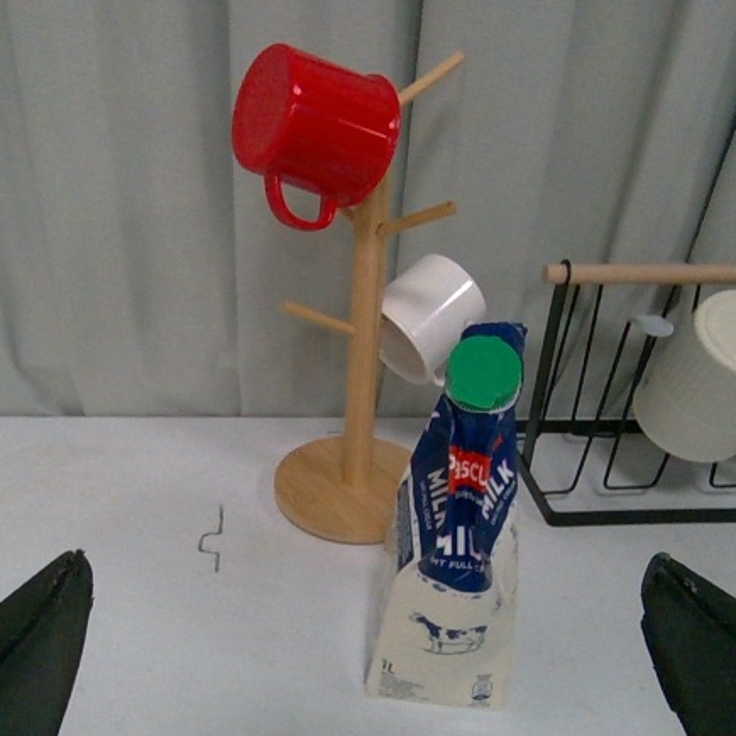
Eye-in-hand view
How much jaw opening does the cup at [317, 122] require (centimetres)?
=> My estimate is 9.0 cm.
How far is the green cap from where the picture was taken (centimetres)?
=> Depth: 27.7 cm.
Give me the range from the camera to the cup at [317, 122]. Use centimetres.
=> Roughly 34.5 cm.
Let's figure out how wide the green cap is. Use centimetres.
=> Around 3.0 cm across.
